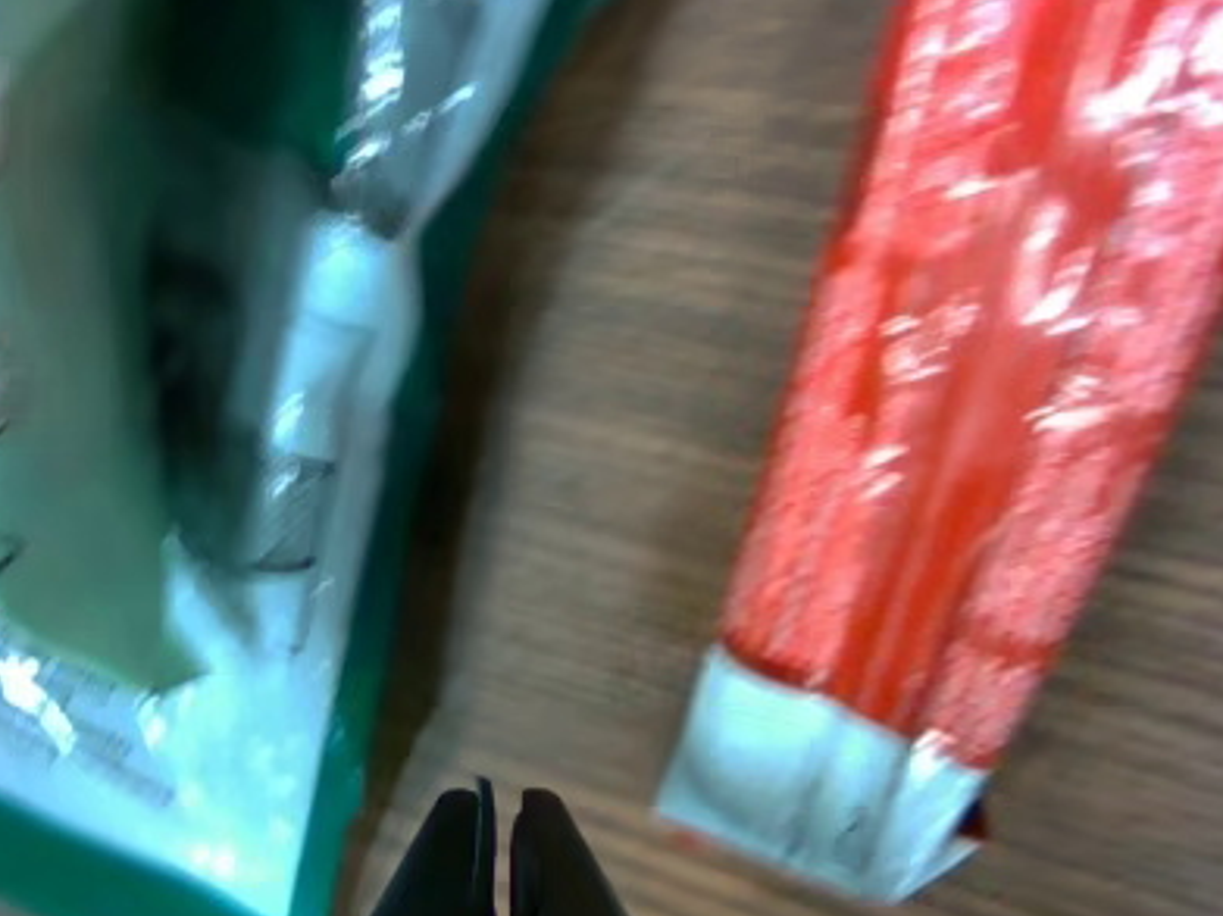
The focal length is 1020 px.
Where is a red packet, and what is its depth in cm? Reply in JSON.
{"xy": [1124, 32], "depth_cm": 6.8}
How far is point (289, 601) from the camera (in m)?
0.11
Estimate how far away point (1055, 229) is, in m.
0.07
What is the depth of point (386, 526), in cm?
10.3
